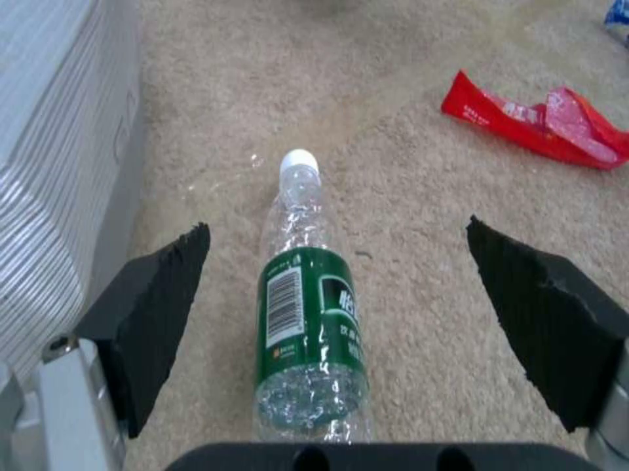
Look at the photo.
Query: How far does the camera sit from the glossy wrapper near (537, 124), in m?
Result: 0.361 m
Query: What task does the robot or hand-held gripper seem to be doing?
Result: It seems to be about to pick up a plastic bottle, perhaps to clear litter from the floor.
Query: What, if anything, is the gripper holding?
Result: Nothing
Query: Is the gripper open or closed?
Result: Wide open
